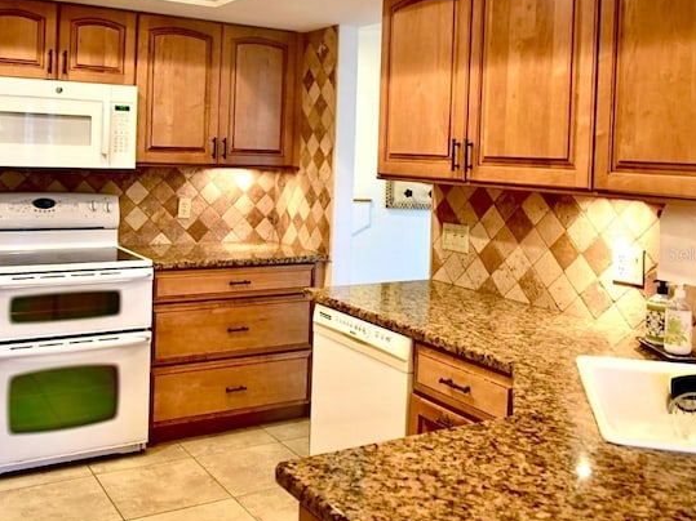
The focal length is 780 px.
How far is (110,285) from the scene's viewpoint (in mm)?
3366

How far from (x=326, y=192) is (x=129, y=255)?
1.03 metres

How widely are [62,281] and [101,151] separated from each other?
2.20 feet

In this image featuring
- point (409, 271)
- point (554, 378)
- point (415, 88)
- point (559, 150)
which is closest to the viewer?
point (554, 378)

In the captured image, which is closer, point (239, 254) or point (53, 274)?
point (53, 274)

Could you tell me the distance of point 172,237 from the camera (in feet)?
13.5

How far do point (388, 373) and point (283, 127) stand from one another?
1958mm

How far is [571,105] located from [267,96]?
2.09 m

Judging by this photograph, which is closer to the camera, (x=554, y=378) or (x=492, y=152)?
(x=554, y=378)

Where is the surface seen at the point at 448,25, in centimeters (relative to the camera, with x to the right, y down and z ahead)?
(35, -82, 271)

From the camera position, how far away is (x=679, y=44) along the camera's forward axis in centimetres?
196

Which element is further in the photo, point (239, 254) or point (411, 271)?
point (411, 271)

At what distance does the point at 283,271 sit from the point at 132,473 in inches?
46.3

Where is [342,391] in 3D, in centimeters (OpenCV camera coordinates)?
(-2, 47, 280)

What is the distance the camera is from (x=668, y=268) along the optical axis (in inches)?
89.2

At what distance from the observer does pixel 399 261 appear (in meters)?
5.41

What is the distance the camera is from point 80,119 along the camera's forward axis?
138 inches

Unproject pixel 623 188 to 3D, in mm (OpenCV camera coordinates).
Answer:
(749, -195, 2136)

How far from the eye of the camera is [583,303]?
2.60m

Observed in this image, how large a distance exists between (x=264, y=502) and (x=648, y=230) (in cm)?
180

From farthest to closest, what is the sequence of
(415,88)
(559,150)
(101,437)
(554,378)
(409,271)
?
(409,271) > (101,437) > (415,88) > (559,150) > (554,378)

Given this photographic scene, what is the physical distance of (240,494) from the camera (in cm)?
317

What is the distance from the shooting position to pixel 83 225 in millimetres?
3769
